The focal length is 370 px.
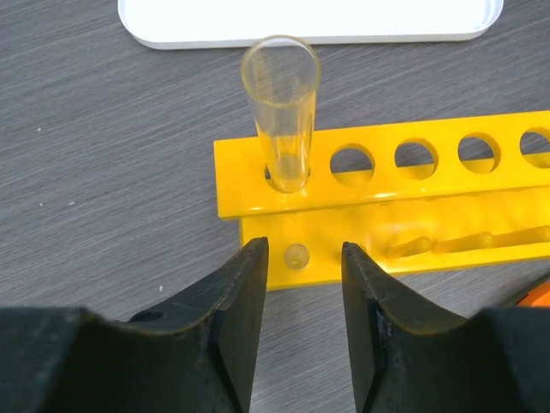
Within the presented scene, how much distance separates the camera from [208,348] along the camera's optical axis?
0.068 meters

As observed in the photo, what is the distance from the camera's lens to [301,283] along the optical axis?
0.245 m

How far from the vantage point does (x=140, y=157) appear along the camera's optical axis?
0.934 ft

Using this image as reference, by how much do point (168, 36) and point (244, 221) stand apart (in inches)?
6.15

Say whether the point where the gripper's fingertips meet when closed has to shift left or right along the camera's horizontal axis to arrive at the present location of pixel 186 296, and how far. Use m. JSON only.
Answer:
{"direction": "left", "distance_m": 0.032}

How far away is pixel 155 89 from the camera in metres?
0.295

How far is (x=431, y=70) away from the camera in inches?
11.12

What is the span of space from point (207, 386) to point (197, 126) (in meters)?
0.242

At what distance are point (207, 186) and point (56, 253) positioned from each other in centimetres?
11.5

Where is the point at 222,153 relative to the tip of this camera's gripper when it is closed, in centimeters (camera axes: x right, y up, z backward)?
(-3.6, 4.3, -3.4)

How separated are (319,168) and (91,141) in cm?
19.6

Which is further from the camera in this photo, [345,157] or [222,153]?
[345,157]

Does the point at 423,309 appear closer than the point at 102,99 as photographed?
Yes

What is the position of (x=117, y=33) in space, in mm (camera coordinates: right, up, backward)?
(-125, 138, -307)

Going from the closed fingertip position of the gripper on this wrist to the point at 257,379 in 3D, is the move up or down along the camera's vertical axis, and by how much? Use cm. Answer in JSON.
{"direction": "down", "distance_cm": 9.8}

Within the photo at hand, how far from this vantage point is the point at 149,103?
0.962ft

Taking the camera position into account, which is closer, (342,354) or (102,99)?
(342,354)

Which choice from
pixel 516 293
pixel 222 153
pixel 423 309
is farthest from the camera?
pixel 516 293

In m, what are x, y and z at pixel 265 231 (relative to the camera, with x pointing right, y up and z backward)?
(-0.006, -0.017, -0.252)

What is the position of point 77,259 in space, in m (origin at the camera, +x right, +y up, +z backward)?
(-0.138, -0.037, -0.273)

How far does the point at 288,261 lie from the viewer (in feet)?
0.807

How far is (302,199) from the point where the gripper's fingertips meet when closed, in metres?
0.034

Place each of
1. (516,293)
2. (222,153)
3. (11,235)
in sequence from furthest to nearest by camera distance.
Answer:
(11,235) > (516,293) > (222,153)

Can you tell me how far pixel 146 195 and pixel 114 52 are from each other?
12.1 cm

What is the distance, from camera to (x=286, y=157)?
0.130m

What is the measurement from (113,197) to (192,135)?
0.072m

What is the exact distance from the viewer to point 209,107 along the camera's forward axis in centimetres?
28.9
